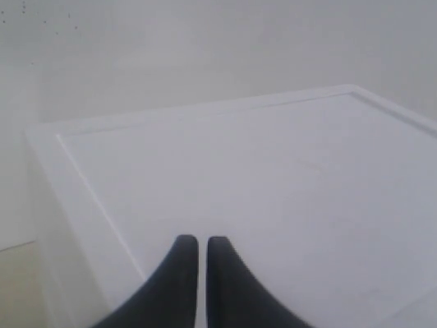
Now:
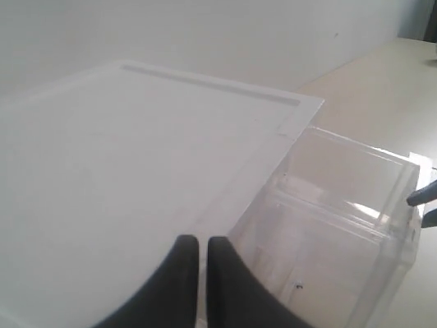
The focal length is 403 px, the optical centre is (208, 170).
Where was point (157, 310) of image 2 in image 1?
on the gripper
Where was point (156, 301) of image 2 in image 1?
on the gripper
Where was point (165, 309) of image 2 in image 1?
on the gripper
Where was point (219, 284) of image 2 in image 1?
on the gripper
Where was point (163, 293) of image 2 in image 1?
on the gripper
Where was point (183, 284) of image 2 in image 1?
on the gripper
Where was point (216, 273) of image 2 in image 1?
on the gripper
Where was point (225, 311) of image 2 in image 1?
on the gripper
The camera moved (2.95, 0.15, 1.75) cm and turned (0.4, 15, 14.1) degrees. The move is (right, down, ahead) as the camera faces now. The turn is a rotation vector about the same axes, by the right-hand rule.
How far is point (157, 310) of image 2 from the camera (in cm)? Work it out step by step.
Match in image 1: it moves with the camera, so can't triangulate
Estimated depth ~ 7.5 cm
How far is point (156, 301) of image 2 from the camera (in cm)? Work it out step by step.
Match in image 1: it moves with the camera, so can't triangulate
Estimated depth ~ 7.8 cm
